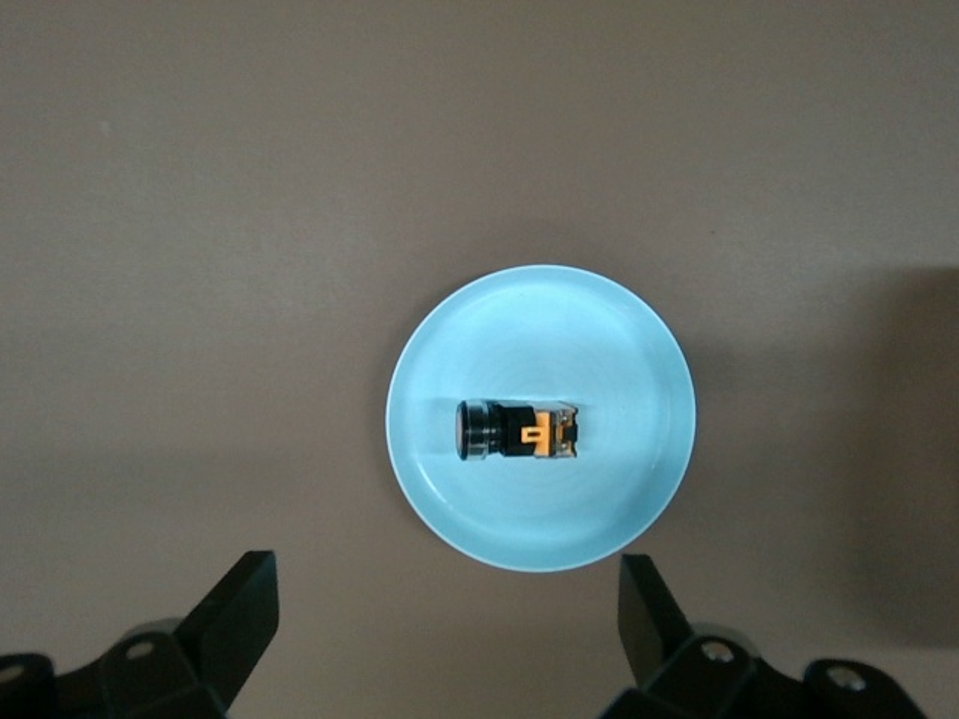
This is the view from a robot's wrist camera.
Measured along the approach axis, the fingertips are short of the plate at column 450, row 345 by 19.4 cm.
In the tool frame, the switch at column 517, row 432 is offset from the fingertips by 2.9 cm right, 1.1 cm up and 16.2 cm forward.
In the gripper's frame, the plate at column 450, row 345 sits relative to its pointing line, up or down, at 5.8 cm up.
